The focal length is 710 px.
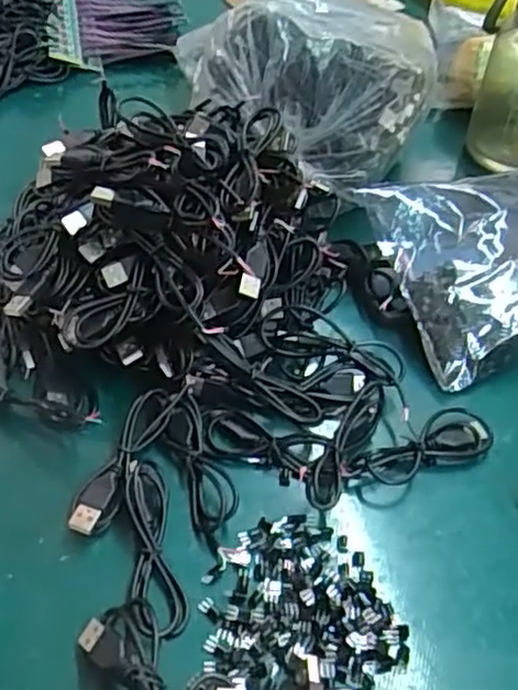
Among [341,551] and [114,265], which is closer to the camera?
[341,551]

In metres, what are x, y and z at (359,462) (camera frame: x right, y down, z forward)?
(0.053, 0.062, 0.388)

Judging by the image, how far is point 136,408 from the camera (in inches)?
15.27

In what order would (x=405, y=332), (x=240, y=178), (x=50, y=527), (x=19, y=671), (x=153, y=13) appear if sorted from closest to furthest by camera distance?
1. (x=19, y=671)
2. (x=50, y=527)
3. (x=240, y=178)
4. (x=405, y=332)
5. (x=153, y=13)

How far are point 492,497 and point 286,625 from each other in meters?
0.14

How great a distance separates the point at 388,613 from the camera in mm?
335

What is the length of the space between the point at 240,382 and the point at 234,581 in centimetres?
11.0

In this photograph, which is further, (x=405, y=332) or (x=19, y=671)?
(x=405, y=332)

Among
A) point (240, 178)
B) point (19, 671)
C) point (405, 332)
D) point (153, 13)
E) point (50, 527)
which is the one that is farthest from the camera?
point (153, 13)

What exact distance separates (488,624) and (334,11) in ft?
1.34

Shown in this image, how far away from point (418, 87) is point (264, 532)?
329mm

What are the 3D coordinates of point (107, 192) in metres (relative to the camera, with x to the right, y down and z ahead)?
(-0.083, -0.083, 0.385)

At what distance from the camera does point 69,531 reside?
1.158 ft

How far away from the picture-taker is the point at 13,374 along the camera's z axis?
413 millimetres

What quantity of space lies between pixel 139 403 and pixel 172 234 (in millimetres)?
95

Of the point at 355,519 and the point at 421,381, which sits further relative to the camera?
the point at 421,381

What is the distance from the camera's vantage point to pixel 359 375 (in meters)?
0.42

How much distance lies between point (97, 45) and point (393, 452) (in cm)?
51.8

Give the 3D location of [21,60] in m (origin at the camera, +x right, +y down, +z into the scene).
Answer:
(-0.221, -0.264, 0.644)

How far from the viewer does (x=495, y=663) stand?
331 millimetres

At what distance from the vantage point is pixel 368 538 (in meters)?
0.37

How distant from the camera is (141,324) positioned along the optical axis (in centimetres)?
40.1

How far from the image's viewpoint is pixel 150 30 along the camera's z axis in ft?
2.29
